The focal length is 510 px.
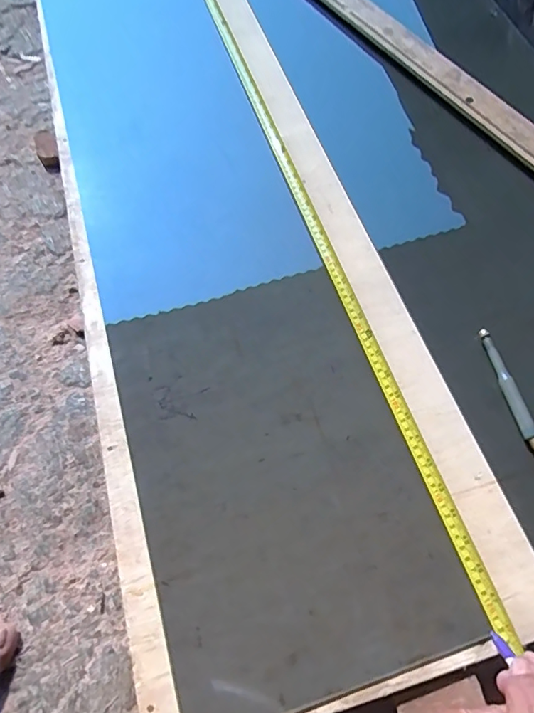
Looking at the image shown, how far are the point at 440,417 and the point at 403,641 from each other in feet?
0.695

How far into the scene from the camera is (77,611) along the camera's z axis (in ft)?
1.629

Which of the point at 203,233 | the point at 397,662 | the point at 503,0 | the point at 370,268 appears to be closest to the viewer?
the point at 397,662

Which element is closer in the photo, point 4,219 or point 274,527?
point 274,527

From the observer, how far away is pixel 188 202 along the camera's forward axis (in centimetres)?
71.2

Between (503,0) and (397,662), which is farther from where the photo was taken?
(503,0)

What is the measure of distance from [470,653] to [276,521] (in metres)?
0.197

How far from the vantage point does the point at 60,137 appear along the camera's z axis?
2.389ft

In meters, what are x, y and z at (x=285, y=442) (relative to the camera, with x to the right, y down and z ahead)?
(0.019, 0.089, 0.517)

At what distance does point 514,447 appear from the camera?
501mm

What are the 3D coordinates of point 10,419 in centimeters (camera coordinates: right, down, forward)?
(-29.5, 7.3, 59.2)

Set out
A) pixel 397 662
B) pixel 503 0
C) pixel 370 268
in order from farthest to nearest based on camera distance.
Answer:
1. pixel 503 0
2. pixel 370 268
3. pixel 397 662

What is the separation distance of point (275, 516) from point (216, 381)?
155mm

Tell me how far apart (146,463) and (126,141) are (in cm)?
48.2

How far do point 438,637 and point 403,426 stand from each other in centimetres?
18.9

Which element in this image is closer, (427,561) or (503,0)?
(427,561)

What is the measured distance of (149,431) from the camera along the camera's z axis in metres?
0.527

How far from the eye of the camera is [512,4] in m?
0.817

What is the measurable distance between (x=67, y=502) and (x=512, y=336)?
0.525 m

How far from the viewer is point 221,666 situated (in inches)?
16.87

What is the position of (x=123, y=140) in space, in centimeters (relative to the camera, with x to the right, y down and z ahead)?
(-20.7, -31.2, 74.1)

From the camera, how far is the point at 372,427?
514mm

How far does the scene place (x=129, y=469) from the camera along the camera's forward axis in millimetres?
512
